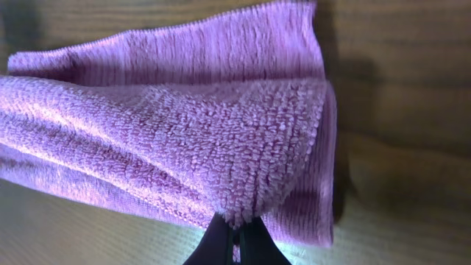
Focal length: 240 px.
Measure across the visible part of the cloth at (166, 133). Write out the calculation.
True span ~ 11.9 cm
Opposite edges: (164, 221), (170, 27)
Span in the image = sqrt((170 - 164)**2 + (221 - 27)**2) = 194 px
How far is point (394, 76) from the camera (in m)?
0.102
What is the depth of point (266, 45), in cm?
12.1
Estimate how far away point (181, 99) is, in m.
0.122
